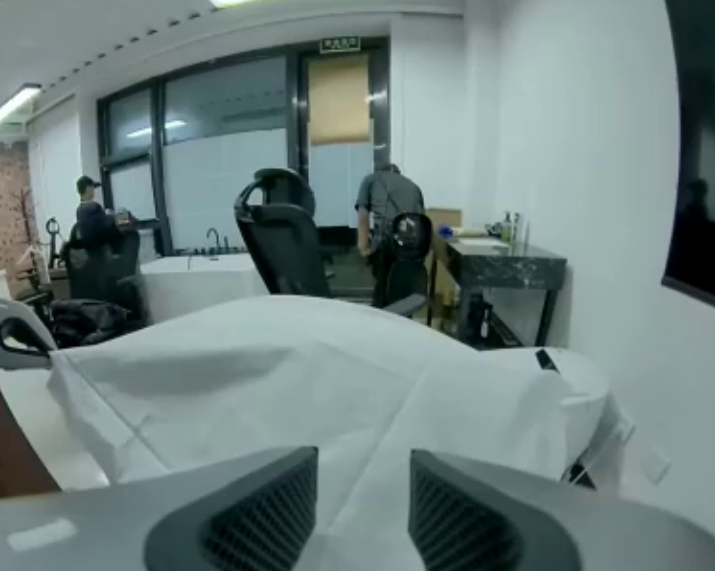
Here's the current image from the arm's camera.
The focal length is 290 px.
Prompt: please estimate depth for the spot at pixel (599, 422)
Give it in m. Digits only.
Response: 0.78

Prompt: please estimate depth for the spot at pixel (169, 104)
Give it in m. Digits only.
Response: 2.65

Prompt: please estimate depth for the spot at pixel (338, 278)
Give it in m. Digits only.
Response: 3.14

